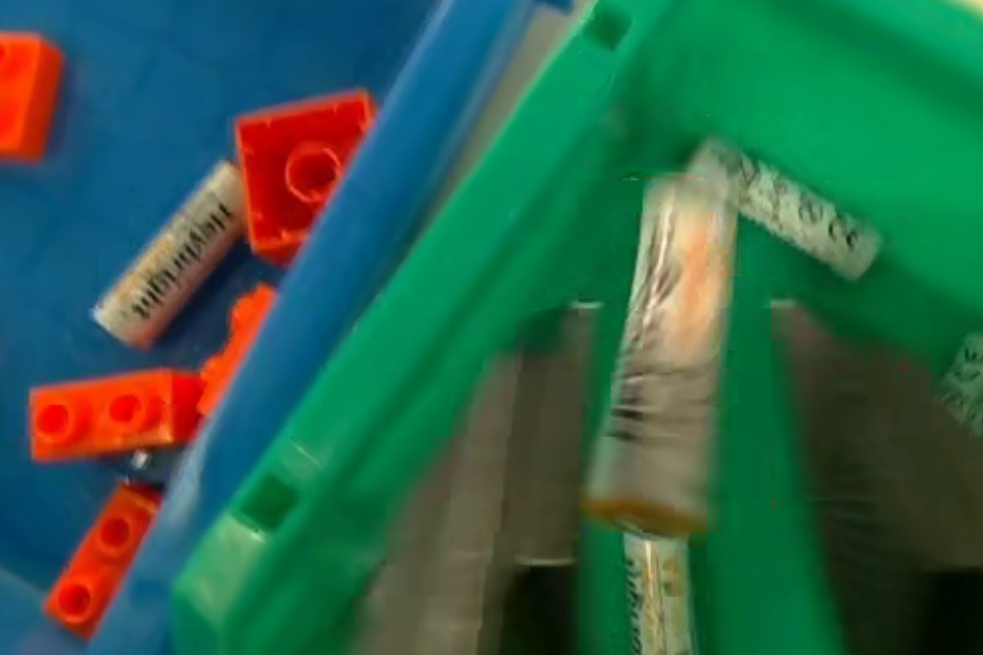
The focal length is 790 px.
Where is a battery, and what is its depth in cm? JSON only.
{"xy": [149, 295], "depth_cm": 18.6}
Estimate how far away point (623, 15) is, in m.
0.123
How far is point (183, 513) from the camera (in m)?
0.118
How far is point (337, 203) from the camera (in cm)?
13.1
